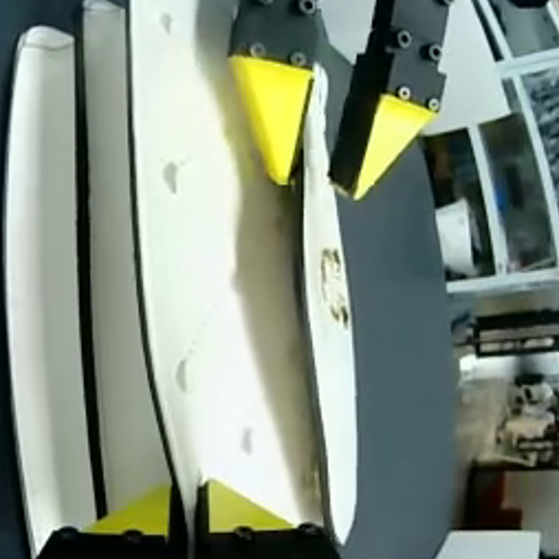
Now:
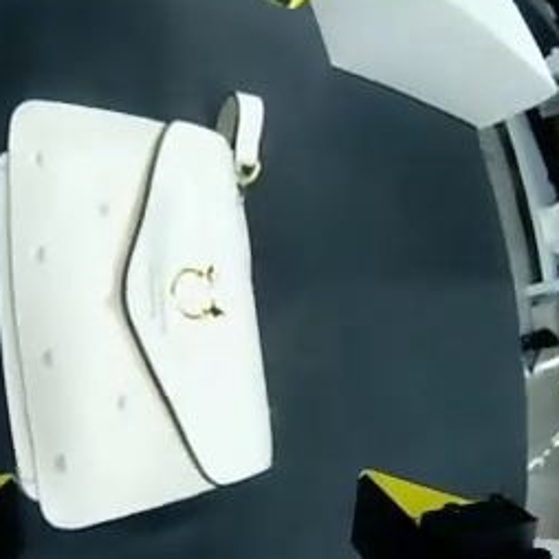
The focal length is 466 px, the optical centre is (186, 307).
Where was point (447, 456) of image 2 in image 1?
[411, 458]
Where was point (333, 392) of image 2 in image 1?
hidden
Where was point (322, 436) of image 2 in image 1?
hidden
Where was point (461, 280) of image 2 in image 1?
[416, 281]
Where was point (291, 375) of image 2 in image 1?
hidden
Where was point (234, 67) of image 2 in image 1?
hidden
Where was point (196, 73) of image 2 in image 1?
hidden
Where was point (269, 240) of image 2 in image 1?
hidden
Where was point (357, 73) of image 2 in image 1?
[344, 58]
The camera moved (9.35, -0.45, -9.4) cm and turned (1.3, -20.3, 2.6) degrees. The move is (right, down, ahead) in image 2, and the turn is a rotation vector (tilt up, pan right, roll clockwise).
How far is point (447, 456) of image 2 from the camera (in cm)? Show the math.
In image 1: (411, 458)
Lens distortion: too large to triangulate
Depth by eye: about 38.9 cm
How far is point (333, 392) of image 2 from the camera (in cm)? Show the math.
In image 1: hidden, so can't triangulate
Depth by eye: about 33.2 cm
